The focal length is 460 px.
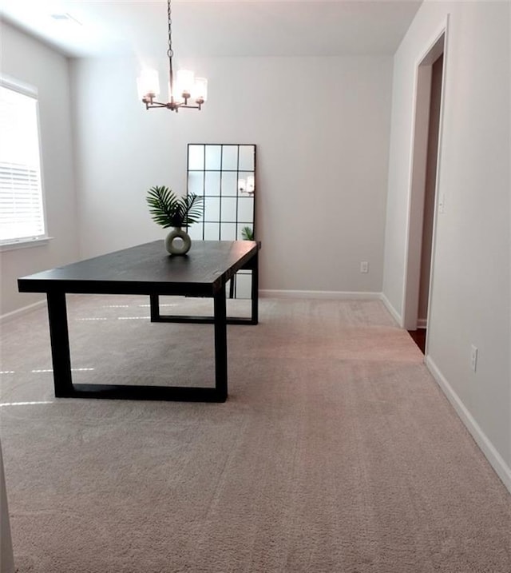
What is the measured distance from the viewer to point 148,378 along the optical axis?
279 cm

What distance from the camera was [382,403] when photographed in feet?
7.95

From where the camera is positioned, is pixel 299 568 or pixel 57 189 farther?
pixel 57 189

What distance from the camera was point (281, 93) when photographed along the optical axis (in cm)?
492

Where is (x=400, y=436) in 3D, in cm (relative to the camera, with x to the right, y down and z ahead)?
(66, 68, 208)

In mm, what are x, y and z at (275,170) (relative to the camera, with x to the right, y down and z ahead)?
(217, -1286, 5062)

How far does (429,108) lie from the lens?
3791 millimetres

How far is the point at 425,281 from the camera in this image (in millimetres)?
4074

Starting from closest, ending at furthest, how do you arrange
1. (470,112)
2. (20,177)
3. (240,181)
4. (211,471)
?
(211,471) < (470,112) < (20,177) < (240,181)

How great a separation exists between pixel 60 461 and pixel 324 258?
3.81 metres

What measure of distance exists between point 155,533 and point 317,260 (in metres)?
4.02

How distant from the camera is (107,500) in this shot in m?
1.63

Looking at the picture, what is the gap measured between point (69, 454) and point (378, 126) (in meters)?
4.38

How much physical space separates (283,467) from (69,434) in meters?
1.01

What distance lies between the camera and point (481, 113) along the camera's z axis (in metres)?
2.14

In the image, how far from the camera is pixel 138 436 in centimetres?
208

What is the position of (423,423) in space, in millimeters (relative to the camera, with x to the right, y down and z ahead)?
(814, 665, 2207)

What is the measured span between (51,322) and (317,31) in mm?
3421

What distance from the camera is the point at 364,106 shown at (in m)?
4.88

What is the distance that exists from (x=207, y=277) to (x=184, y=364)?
0.94 meters

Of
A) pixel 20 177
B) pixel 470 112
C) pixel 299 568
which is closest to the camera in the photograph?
pixel 299 568

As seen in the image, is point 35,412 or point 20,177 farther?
point 20,177
